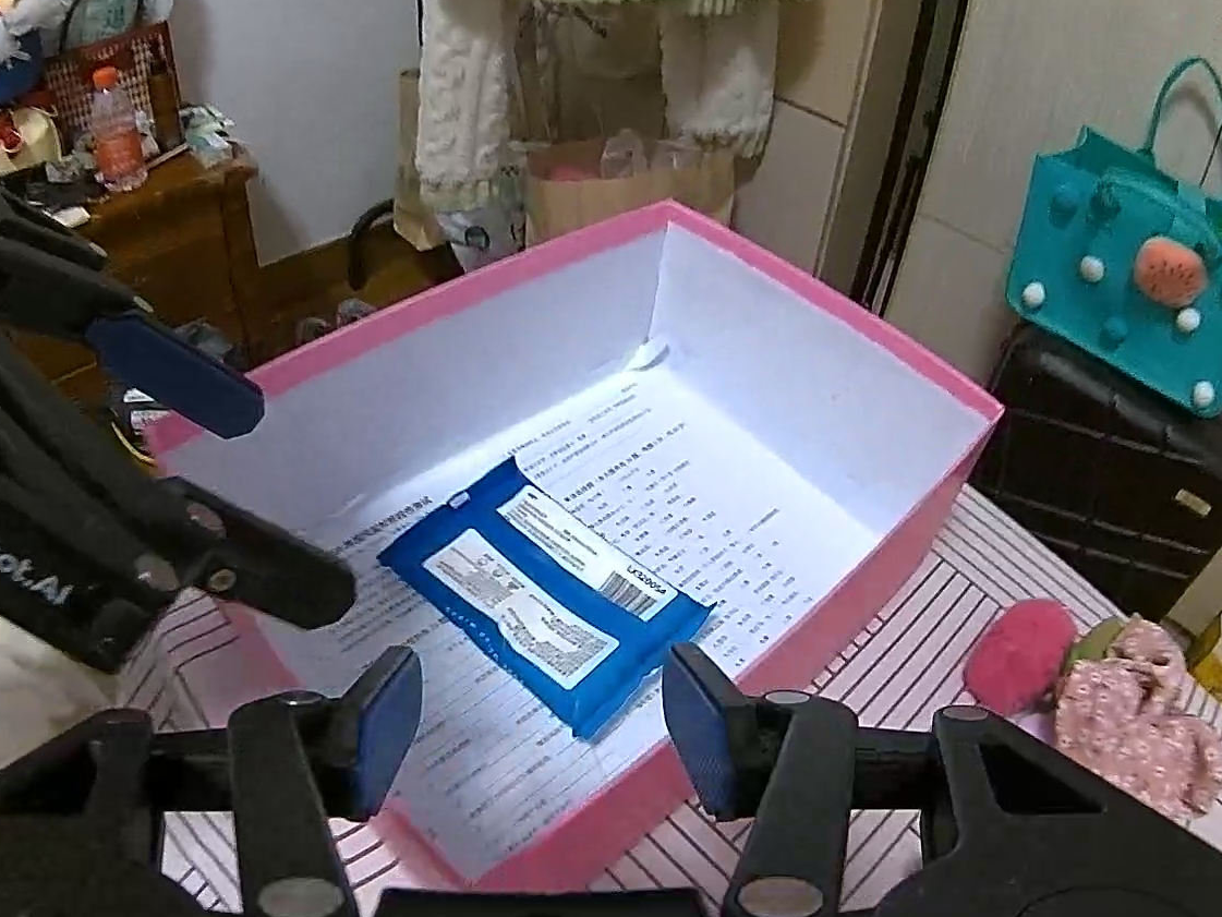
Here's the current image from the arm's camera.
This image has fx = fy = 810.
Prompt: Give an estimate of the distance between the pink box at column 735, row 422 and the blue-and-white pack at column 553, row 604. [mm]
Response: It's about 165 mm.

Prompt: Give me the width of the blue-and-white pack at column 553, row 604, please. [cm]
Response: The blue-and-white pack at column 553, row 604: about 7.2 cm.

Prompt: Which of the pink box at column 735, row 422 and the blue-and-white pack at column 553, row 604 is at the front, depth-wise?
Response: The blue-and-white pack is nearer.

